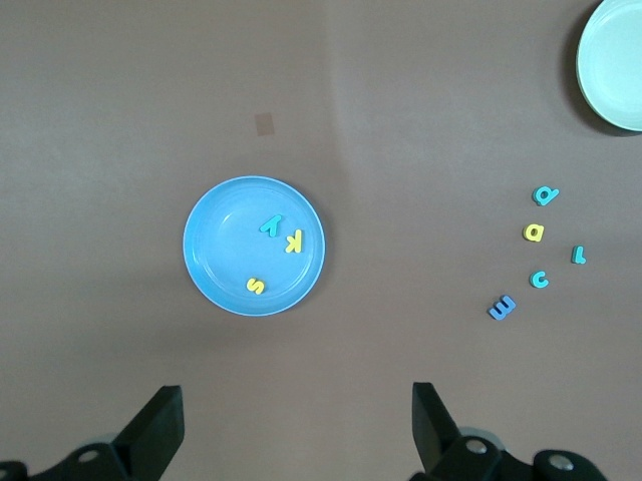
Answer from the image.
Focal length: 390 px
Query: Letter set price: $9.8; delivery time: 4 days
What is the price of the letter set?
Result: The letter set costs $9.8.
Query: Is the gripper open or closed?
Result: It looks open.
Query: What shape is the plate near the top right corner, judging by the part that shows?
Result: It appears to be round, though it is cut off by the edge of the photo.
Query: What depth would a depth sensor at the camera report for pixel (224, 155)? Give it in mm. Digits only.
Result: 550
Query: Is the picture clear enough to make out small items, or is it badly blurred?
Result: Clear enough, fairly sharp.
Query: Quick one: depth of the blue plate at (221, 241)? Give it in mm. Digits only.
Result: 560
